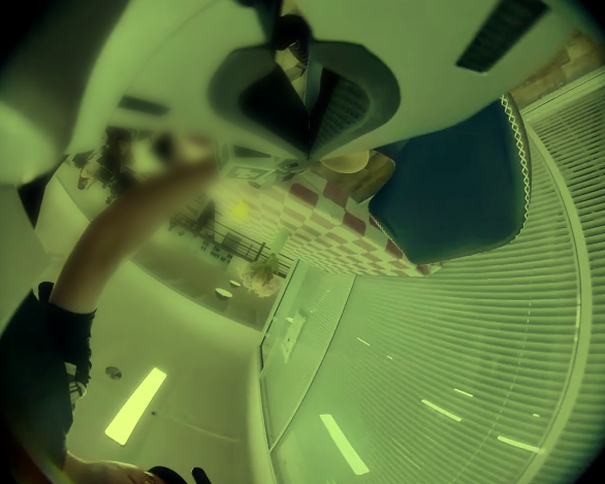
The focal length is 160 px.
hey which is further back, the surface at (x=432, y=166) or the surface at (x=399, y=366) surface at (x=399, y=366)
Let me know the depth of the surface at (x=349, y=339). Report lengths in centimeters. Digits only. 82.4
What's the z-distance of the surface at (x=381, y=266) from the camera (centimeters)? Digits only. 66.6
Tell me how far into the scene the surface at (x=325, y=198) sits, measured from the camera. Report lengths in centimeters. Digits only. 44.2
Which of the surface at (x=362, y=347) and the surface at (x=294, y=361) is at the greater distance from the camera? surface at (x=294, y=361)
